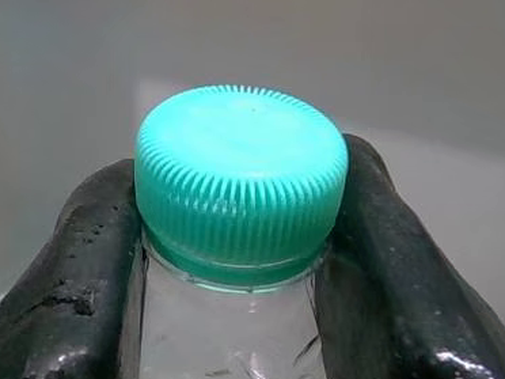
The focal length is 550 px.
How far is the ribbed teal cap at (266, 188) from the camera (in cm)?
7.5
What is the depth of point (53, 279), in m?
0.063
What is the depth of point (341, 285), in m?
0.071
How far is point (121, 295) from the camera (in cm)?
6.3
